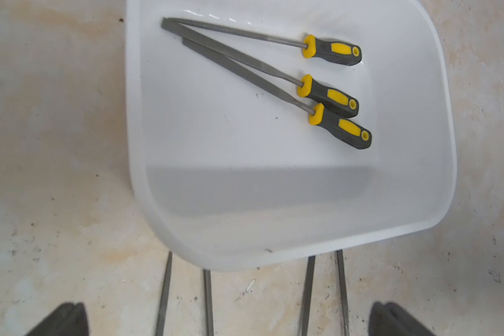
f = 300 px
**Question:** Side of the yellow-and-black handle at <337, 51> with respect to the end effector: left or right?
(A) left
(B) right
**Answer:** (B) right

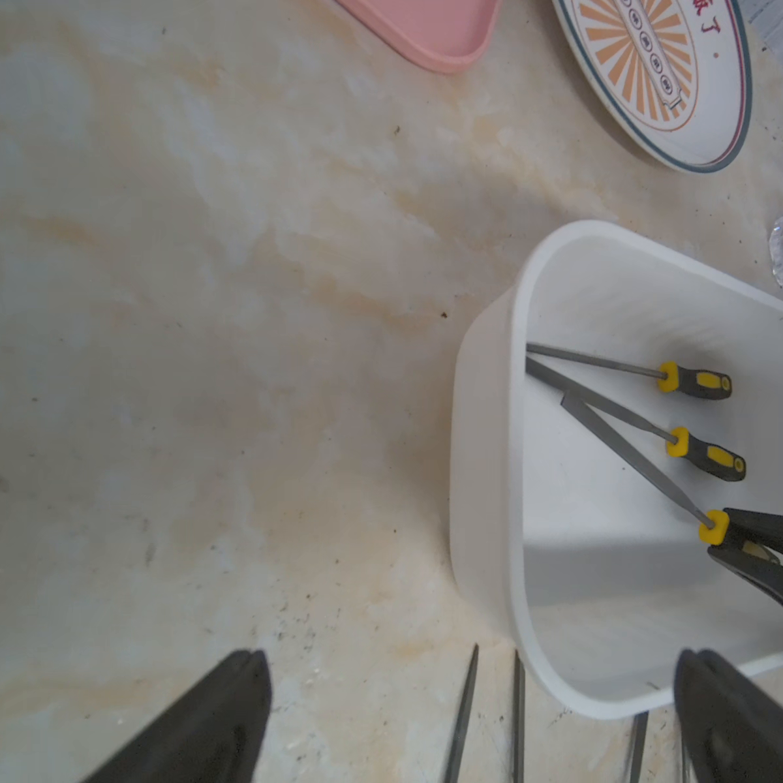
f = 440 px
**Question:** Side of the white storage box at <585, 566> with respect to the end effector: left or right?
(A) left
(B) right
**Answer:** (B) right

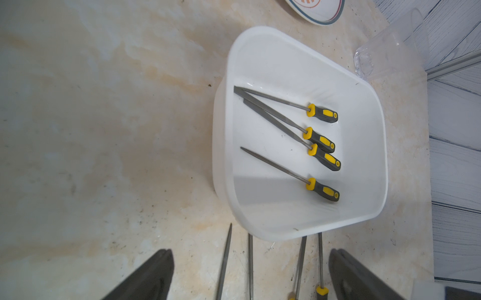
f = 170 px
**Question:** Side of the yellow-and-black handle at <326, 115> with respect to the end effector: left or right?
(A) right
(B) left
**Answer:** (A) right

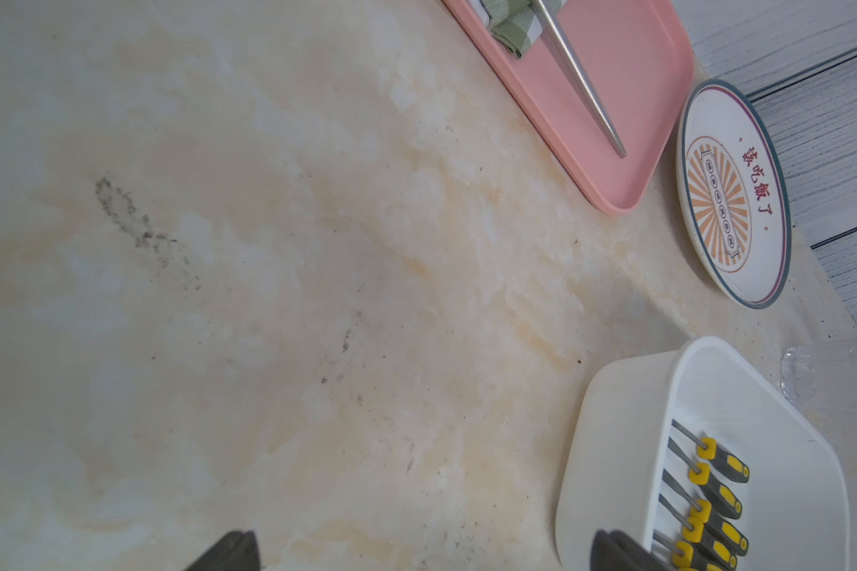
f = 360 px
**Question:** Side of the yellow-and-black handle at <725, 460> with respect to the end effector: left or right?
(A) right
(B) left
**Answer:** (A) right

